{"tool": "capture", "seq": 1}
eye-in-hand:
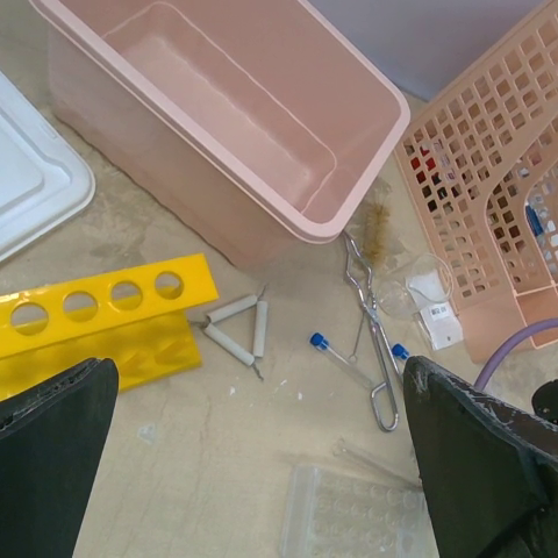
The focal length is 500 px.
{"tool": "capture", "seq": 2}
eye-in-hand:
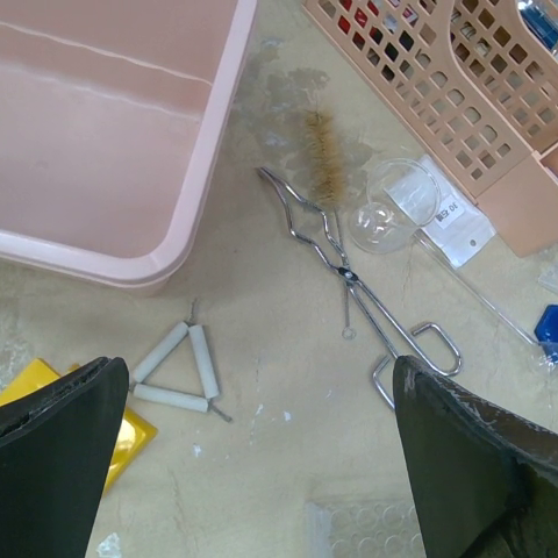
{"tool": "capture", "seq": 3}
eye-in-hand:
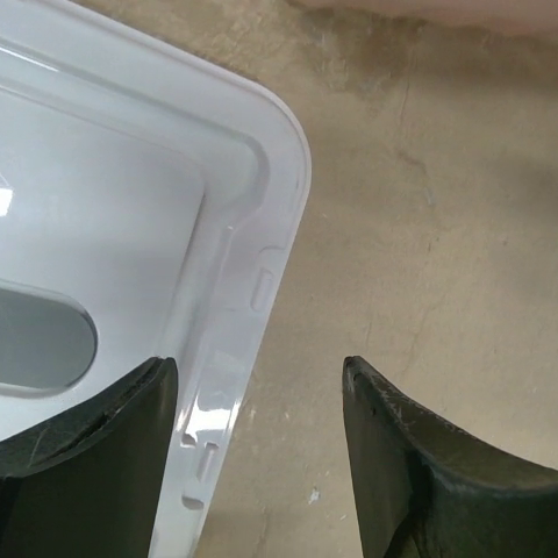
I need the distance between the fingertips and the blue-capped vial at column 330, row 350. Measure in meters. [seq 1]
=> approx 0.380 m
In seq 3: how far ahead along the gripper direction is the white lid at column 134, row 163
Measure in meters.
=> Roughly 0.069 m.
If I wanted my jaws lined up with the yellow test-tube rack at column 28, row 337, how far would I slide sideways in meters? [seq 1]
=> About 0.151 m left.
